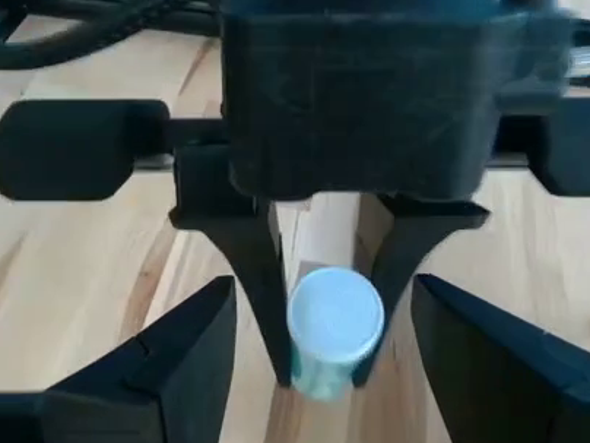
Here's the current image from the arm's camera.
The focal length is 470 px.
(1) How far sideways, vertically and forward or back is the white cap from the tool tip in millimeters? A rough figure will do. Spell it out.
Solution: Right two millimetres, down thirteen millimetres, forward fourteen millimetres
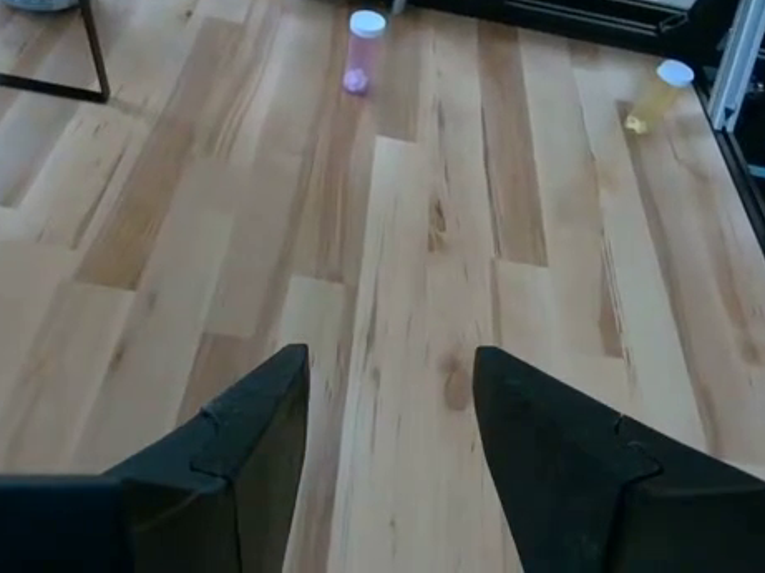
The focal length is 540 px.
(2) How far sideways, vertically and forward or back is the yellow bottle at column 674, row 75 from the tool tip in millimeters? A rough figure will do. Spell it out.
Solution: Right two hundred fifty millimetres, up sixty-three millimetres, forward three hundred sixty-seven millimetres
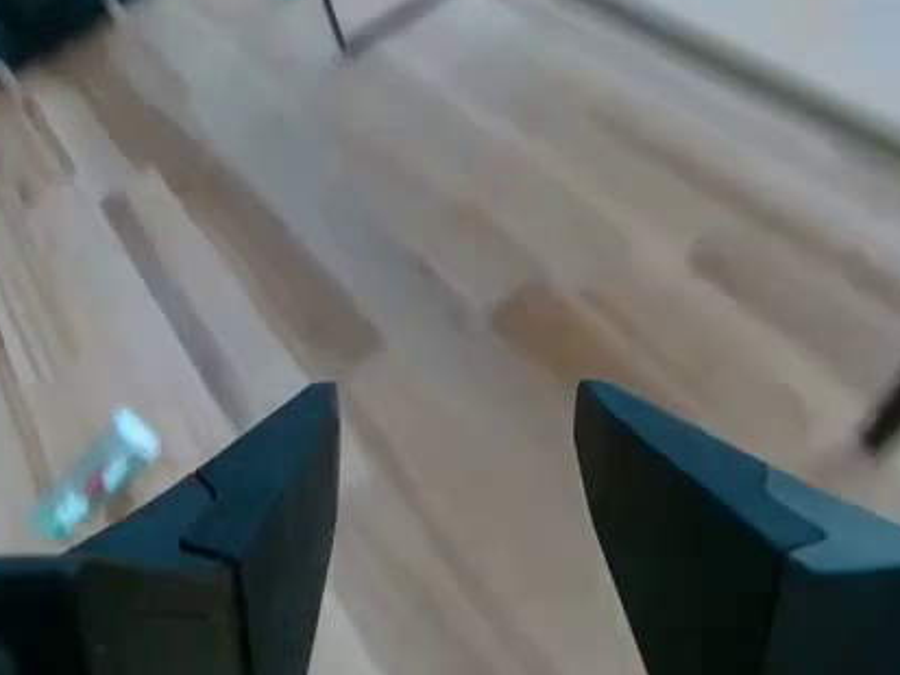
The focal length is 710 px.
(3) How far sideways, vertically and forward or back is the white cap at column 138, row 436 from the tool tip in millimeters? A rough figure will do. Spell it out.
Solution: Left one hundred thirty-nine millimetres, down one hundred thirty millimetres, forward one hundred ninety-five millimetres
